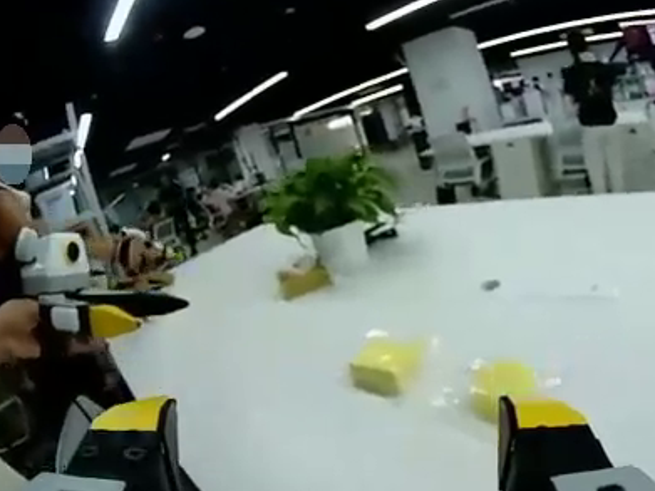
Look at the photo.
> If this scene were split into depth-ordered layers for compositing, would the layer for the potted plant sit below the layer for the yellow silicone block near (384, 369)?
yes
> If you slide a sheet of paper down over the printed photo from its top edge, which of the potted plant or the yellow silicone block near (384, 369) gets hidden first?
the potted plant
> Treating the image as a 2D array with row 0 at the bottom, is the potted plant in a higher-numbered row than the yellow silicone block near (384, 369)?
yes
